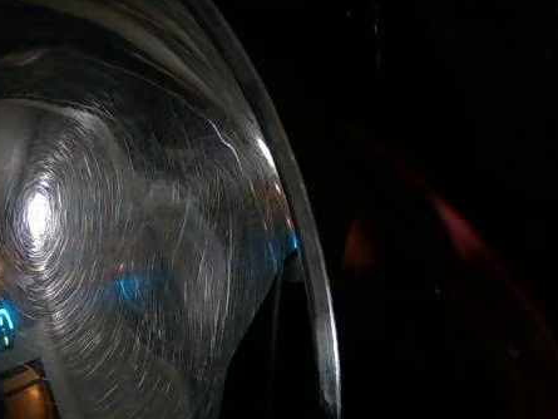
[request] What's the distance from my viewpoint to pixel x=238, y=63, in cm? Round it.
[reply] Maybe 7cm.
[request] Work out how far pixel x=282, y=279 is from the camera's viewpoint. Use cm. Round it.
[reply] Looks like 7cm.
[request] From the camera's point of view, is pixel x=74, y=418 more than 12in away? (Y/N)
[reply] N
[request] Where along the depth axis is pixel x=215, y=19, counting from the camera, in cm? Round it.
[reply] Roughly 7cm.
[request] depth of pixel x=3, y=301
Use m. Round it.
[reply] Maybe 0.16m.
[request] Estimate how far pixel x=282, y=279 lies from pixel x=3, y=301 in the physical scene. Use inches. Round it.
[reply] Best guess: 5in.
